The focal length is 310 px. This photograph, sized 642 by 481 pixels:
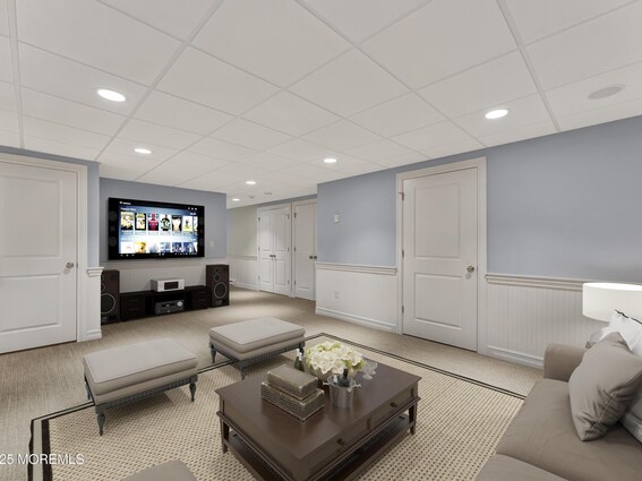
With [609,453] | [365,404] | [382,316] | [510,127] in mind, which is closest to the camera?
[609,453]

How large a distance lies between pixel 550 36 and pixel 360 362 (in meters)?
2.13

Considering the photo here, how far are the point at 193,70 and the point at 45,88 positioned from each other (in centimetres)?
116

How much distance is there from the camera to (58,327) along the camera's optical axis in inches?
163

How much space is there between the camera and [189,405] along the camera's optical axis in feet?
8.44

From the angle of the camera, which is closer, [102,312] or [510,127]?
[510,127]

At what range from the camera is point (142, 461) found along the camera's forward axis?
192cm

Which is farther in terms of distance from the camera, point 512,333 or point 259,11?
point 512,333

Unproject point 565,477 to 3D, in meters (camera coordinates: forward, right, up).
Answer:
(1.15, 0.95, -0.91)

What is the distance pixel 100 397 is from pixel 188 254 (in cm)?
426

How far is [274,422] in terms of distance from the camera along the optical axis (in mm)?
1660

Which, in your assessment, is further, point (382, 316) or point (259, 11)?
point (382, 316)

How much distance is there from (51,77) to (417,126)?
2820 millimetres

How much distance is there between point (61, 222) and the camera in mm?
4161

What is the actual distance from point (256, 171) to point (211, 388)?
3068 mm

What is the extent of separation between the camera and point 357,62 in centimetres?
192

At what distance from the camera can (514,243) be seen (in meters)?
3.38

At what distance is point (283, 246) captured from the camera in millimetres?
7827

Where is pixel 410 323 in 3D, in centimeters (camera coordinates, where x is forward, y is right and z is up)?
(436, 129, -119)

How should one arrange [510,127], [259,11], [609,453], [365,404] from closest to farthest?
[609,453] < [259,11] < [365,404] < [510,127]

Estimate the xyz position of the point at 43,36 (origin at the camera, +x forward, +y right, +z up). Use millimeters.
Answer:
(1724, -1480, 1091)

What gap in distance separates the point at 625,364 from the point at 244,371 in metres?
2.85

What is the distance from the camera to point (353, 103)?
2463mm
